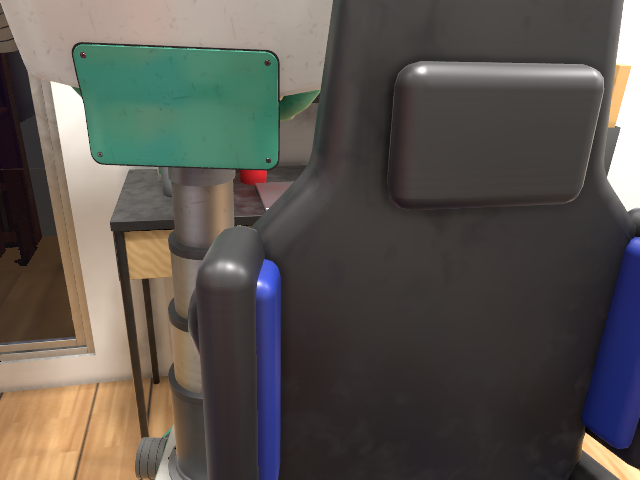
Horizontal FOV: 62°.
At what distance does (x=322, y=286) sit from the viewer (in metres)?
0.405

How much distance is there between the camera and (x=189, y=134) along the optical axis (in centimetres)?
71.5

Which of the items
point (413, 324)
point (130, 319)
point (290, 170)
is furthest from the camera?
point (290, 170)

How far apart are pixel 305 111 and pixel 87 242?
0.800 meters

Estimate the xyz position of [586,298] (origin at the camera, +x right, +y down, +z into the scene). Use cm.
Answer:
(23.3, 5.1, 46.6)

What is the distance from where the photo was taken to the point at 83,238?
1668 mm

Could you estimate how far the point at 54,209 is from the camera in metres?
1.633

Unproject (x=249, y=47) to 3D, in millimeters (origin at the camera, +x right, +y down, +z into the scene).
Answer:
(-88, -239, 660)

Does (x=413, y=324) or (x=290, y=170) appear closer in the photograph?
(x=413, y=324)

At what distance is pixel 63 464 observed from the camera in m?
1.569

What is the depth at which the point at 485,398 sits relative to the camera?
0.484 meters

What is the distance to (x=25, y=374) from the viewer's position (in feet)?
5.982

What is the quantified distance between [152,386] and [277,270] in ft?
5.534

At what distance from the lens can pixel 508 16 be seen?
1.177 feet

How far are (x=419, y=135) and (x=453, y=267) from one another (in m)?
0.128

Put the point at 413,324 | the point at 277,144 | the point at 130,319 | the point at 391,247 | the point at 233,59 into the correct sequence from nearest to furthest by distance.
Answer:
the point at 391,247 → the point at 413,324 → the point at 233,59 → the point at 277,144 → the point at 130,319

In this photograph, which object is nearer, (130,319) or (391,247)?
(391,247)

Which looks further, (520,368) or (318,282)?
(520,368)

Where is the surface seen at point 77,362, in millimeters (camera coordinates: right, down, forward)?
(-842, 426, 1846)

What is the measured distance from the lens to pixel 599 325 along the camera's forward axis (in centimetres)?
48.1

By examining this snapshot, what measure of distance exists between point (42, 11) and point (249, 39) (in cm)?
24.8

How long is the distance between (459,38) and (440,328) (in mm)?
227

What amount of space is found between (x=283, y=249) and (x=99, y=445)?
1.544 m
